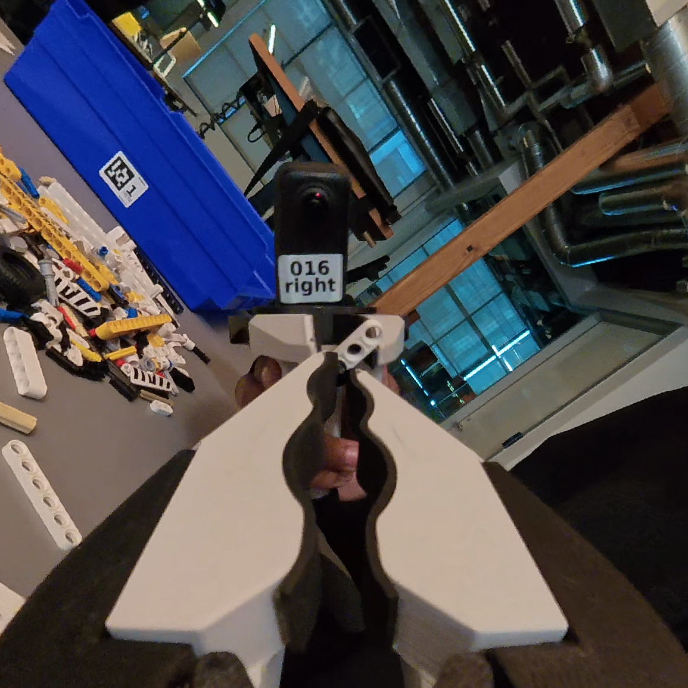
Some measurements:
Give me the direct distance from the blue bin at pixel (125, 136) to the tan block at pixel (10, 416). 1.2 feet
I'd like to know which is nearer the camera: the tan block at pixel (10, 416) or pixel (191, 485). pixel (191, 485)
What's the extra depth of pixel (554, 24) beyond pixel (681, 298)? 1.6 feet
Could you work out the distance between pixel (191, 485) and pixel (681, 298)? 12.6 feet
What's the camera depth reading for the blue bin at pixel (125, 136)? 1.6 feet
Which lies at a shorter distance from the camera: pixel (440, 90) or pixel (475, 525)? pixel (475, 525)
